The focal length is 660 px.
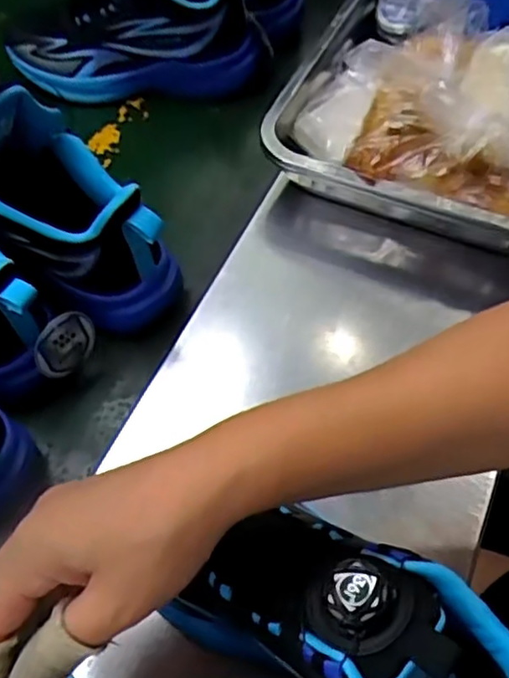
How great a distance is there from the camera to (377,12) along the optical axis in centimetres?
63.2

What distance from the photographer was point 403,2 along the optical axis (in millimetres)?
613

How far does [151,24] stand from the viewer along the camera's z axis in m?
0.587

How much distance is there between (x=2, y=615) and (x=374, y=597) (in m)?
0.145

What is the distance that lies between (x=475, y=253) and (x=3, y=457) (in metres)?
0.379

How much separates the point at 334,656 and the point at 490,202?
0.344 metres

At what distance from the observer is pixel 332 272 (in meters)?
0.517

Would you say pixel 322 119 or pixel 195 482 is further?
pixel 322 119

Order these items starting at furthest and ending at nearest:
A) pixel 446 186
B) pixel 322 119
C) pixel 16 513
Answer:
pixel 322 119, pixel 446 186, pixel 16 513

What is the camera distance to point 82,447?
0.447 metres

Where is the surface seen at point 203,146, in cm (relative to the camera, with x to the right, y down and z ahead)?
(-4.9, -17.9, 64.2)

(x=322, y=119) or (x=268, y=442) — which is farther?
(x=322, y=119)

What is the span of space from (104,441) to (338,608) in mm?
243

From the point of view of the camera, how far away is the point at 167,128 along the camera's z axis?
636 millimetres

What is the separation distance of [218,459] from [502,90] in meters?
0.378

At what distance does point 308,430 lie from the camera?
0.247 metres

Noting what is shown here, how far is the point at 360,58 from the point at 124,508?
1.332ft

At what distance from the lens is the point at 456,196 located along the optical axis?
18.92 inches

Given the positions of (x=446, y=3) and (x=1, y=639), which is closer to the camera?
(x=1, y=639)

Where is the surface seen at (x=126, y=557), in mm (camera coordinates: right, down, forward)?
(-46, 79, 231)

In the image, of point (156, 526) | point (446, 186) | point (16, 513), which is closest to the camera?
point (156, 526)

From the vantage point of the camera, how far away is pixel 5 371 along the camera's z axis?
1.421 feet

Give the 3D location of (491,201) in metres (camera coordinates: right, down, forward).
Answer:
(0.168, -0.096, 0.476)
